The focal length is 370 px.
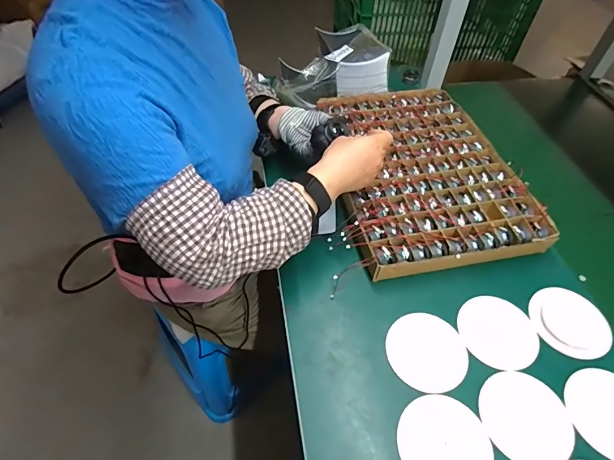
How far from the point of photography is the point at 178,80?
452 mm

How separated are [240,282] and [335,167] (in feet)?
1.009

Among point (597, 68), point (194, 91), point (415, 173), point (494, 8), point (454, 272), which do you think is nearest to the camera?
point (194, 91)

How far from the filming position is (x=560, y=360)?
18.37 inches

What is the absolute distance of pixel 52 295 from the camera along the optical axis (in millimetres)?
1351

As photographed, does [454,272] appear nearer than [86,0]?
No

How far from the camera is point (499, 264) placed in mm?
556

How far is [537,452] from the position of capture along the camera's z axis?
0.405 m

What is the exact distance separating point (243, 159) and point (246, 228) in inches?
7.89

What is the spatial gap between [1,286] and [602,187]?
1820 mm

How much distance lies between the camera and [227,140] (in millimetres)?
535

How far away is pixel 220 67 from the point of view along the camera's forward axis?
0.541 meters

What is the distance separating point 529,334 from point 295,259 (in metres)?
0.333

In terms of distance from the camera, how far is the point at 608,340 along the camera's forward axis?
478 millimetres

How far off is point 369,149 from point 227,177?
0.675 ft

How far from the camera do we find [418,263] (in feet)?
1.715

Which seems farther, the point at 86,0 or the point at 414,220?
the point at 414,220

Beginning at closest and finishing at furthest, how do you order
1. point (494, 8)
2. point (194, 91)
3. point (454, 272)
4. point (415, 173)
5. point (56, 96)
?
point (56, 96)
point (194, 91)
point (454, 272)
point (415, 173)
point (494, 8)

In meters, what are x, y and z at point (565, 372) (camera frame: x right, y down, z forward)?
(0.323, 0.178, 0.459)

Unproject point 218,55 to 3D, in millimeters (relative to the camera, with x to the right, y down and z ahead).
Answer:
(-130, -258, 545)

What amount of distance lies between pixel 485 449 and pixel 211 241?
37.6 centimetres

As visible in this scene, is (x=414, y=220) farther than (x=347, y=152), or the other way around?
(x=414, y=220)

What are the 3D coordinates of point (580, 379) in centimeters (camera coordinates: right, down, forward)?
(33.7, 18.4, 45.2)
